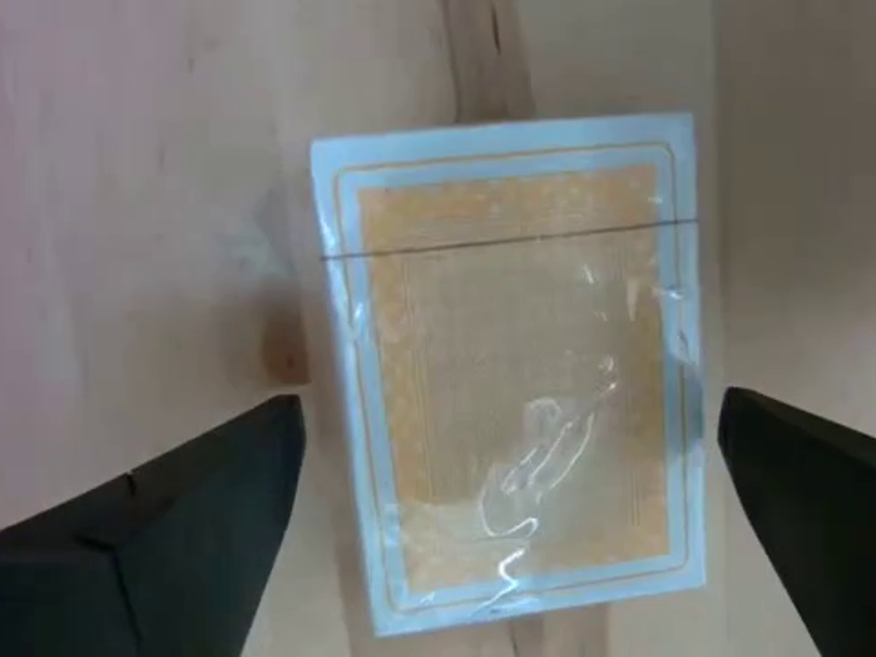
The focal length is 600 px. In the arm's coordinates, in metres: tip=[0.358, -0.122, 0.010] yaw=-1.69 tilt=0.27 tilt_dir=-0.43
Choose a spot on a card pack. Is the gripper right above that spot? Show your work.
Card pack: at (511, 356)
Going straight down, the gripper lands at: (526, 425)
Error right in the image ≈ -0.003 m
Error up in the image ≈ 0.013 m
Image right, in the arm's axes = (cos(yaw), sin(yaw)) = (cos(-1.69), sin(-1.69)) = (-0.119, -0.993)
Image up, in the arm's axes = (-sin(yaw), cos(yaw)) = (0.993, -0.119)
Move = error right · image right + error up · image up = -0.003 · (-0.119, -0.993) + 0.013 · (0.993, -0.119) = (0.013, 0.001) m
Goal = tip + move = (0.358, -0.122) + (0.013, 0.001) = (0.371, -0.121) m
Distance to move = √(0.013² + 0.001²) = 0.013 m
Lined up (within 0.02 m)? 0.013 < 0.02, so yes
